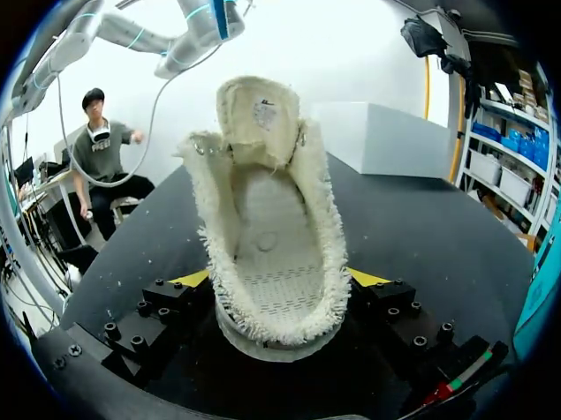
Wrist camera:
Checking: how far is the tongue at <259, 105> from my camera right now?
15.3 cm
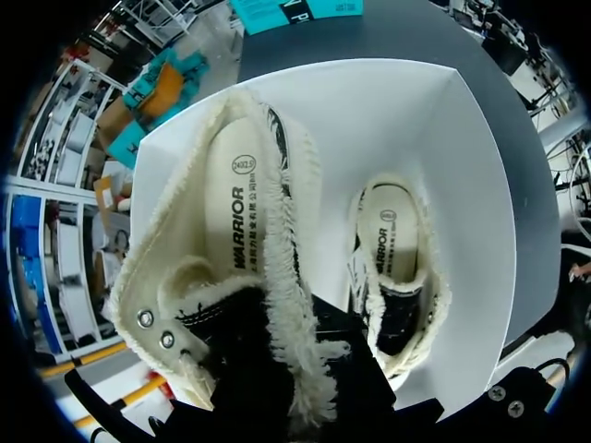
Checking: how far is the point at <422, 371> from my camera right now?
18.3 cm
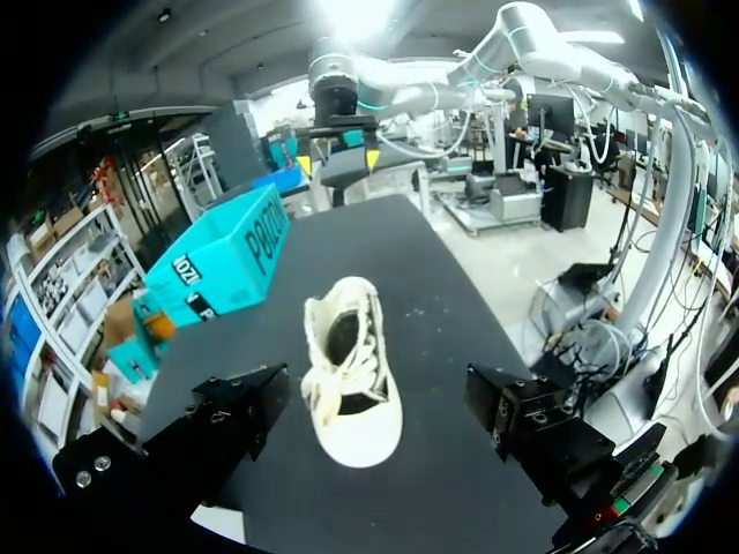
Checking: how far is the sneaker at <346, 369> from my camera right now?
22.2 cm
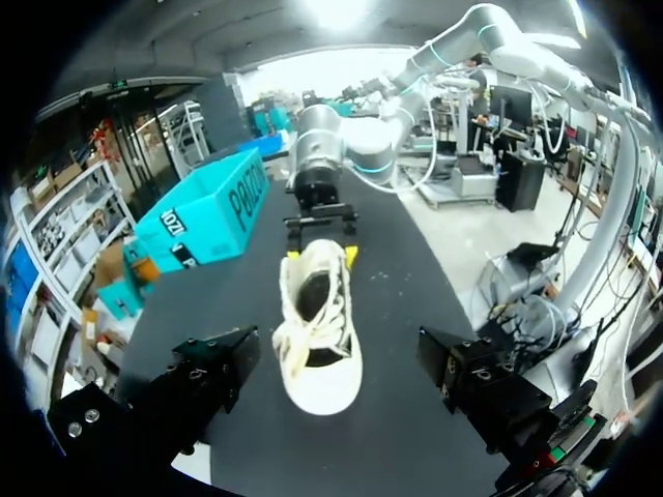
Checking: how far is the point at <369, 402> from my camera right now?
21.5 cm
